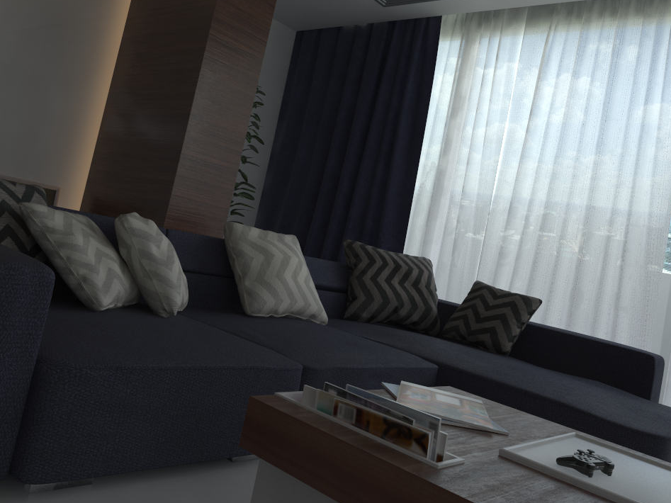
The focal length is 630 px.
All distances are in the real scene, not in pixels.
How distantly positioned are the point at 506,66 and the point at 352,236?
5.55 feet

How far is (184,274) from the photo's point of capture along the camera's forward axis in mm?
2426

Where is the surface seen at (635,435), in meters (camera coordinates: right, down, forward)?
(1.00, 0.61, 2.16)

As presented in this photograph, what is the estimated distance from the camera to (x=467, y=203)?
434 centimetres

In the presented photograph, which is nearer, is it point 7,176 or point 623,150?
point 623,150

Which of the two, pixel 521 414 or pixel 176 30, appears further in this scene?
pixel 176 30

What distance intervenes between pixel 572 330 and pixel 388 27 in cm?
274

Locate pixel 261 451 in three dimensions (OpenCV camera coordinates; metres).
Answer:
(-0.14, 0.38, 1.24)

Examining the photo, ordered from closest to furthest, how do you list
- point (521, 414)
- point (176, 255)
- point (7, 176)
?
point (521, 414) → point (176, 255) → point (7, 176)

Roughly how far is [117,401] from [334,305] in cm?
199

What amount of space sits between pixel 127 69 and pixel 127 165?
73cm

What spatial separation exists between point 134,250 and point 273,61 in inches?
147

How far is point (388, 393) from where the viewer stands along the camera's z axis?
1597 millimetres

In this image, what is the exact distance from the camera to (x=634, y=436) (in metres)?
2.16

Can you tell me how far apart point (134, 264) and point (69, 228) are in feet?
0.82

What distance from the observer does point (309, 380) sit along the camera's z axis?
2020 millimetres

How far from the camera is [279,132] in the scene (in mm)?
5579

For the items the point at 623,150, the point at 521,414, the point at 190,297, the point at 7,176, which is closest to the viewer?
the point at 521,414

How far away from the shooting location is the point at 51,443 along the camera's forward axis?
140 cm

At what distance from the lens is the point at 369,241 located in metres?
4.80

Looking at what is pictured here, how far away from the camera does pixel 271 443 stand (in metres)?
1.23

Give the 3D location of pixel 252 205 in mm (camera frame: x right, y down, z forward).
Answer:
(-738, -415, 5557)

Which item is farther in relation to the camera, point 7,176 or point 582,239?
point 7,176
